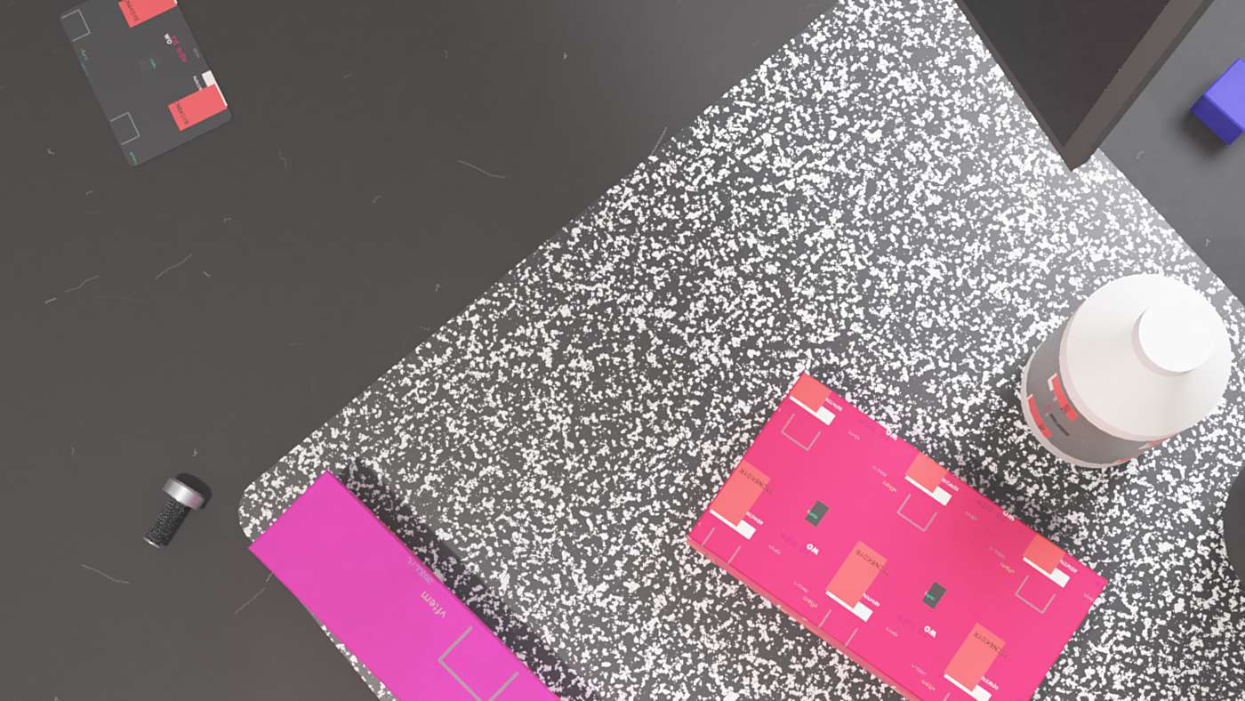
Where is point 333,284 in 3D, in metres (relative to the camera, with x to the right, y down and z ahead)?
(-0.136, -0.031, 0.976)

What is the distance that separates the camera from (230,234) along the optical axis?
0.981 meters

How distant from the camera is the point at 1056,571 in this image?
912 mm

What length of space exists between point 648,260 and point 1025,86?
0.215 metres

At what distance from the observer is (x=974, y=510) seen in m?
0.918

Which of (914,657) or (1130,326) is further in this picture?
(914,657)

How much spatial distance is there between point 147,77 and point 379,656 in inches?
11.95

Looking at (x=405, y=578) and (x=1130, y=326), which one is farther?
(x=405, y=578)

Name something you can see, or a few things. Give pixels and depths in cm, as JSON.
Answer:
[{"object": "card", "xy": [146, 74], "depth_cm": 99.5}, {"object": "box", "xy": [893, 556], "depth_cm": 91.4}]

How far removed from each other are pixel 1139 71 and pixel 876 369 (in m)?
0.273

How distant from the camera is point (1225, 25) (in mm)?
995

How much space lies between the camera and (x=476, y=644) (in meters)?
0.907

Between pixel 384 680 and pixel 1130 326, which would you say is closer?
pixel 1130 326

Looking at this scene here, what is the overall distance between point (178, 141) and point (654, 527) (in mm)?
292

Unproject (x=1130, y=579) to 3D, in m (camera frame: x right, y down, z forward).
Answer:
(0.232, 0.105, 0.948)

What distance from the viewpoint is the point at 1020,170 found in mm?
983

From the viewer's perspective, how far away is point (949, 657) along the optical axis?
90.6 cm

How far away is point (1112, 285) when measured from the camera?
2.824 ft
